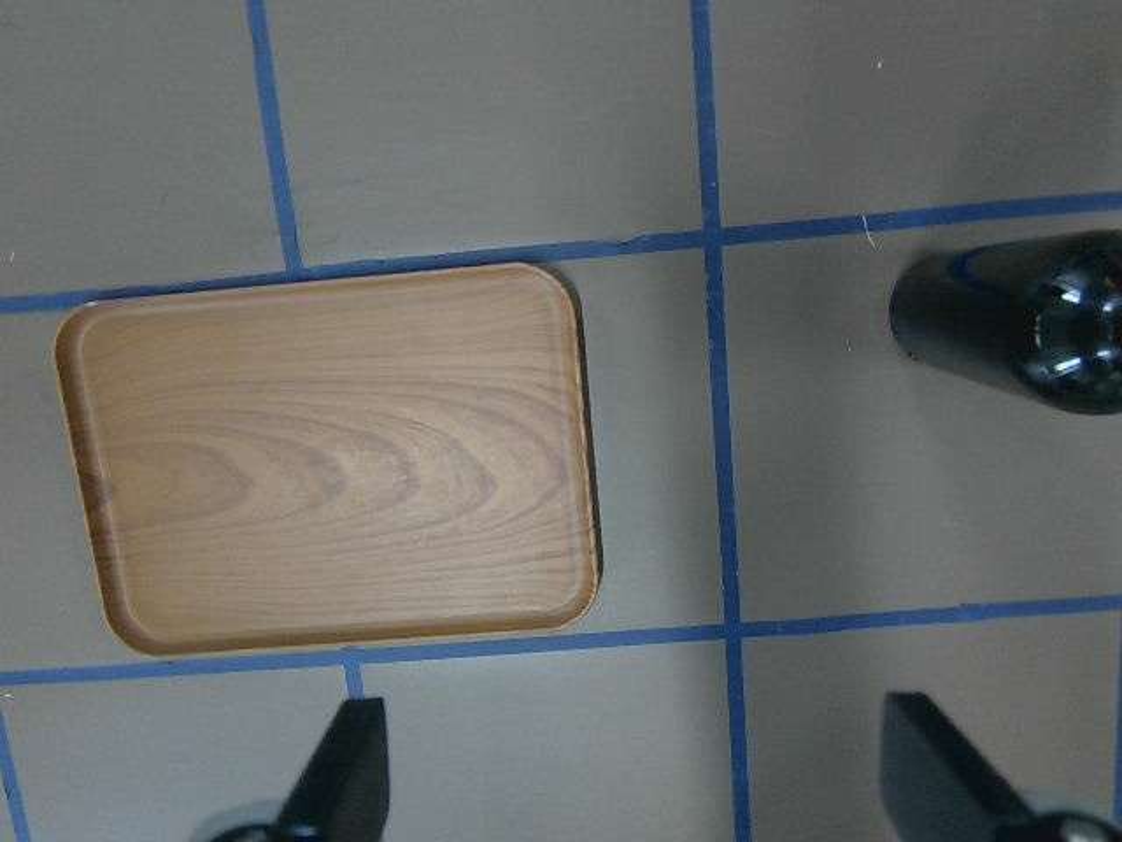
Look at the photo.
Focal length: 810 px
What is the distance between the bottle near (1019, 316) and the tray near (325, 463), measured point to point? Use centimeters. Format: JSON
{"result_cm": 37.6}
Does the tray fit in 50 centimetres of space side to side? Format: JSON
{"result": true}
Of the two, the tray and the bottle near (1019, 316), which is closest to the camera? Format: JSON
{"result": "bottle"}
